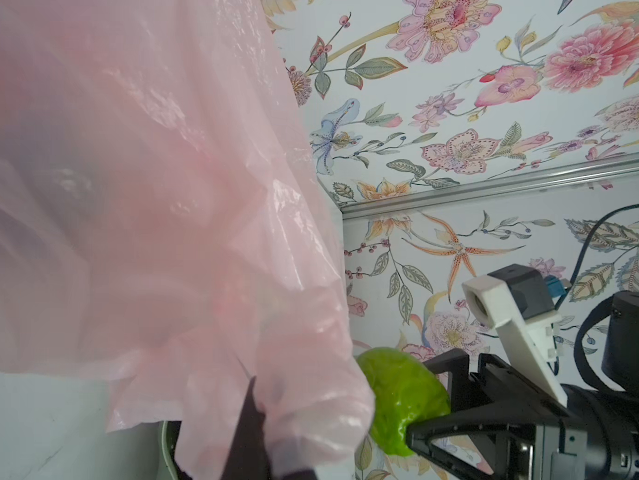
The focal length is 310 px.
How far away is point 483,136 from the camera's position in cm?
71.1

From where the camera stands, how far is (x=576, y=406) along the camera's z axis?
27.2 cm

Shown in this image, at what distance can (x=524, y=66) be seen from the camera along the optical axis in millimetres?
553

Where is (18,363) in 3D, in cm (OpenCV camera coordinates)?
(-17.6, 6.8, 16.0)

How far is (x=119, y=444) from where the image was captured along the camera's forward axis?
216mm

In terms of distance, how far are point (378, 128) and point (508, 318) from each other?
49.4 cm

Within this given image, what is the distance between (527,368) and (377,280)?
0.625 meters

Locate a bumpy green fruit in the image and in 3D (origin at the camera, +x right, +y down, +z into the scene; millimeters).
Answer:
[400,400], at (59, 114, 262)

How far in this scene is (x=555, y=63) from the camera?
55.2cm

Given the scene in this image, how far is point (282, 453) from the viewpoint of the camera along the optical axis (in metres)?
0.070

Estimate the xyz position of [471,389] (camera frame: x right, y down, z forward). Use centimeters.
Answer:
(13.2, 12.4, 31.8)

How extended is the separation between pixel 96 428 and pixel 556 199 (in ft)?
3.132

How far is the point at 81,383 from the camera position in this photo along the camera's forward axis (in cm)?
19.4

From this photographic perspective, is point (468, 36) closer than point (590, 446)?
No

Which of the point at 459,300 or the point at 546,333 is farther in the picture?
the point at 459,300

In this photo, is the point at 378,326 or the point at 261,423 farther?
the point at 378,326

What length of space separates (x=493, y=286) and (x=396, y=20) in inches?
15.15

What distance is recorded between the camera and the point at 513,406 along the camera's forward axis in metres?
0.249
